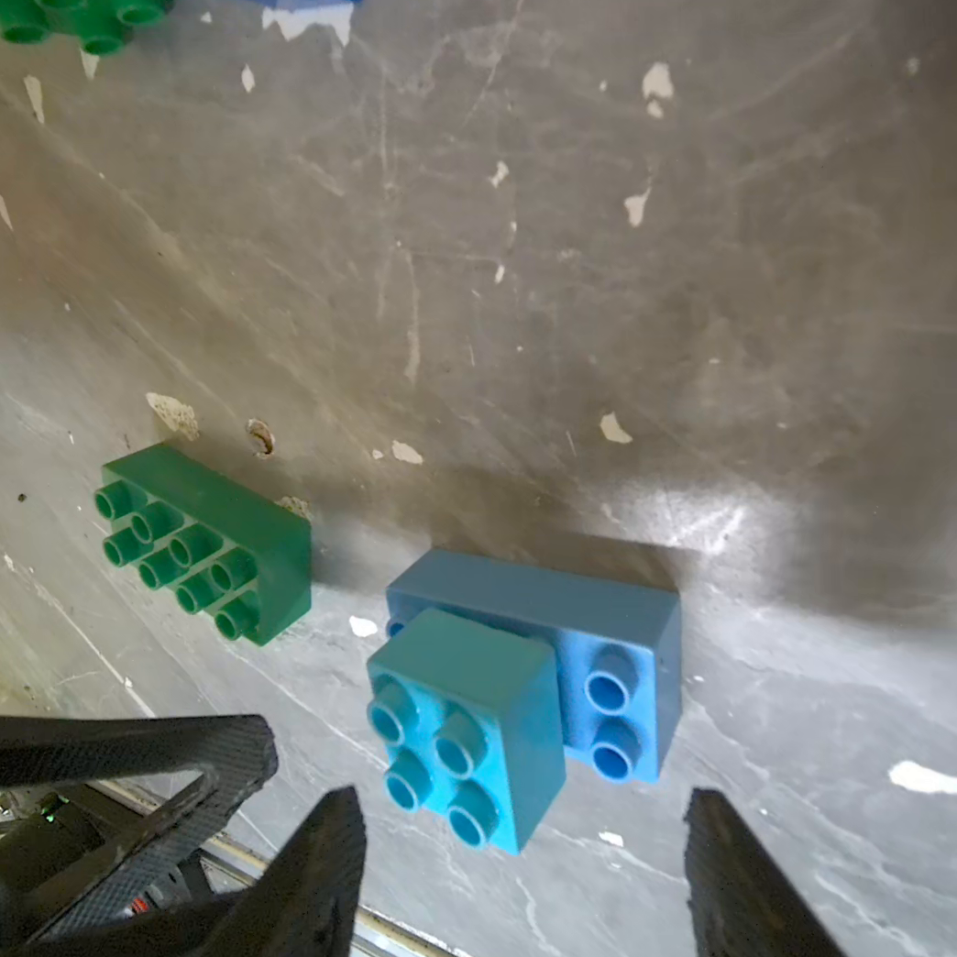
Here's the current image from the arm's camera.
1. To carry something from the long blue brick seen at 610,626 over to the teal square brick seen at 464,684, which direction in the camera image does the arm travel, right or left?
left
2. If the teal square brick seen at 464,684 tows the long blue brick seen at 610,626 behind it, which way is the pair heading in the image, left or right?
left
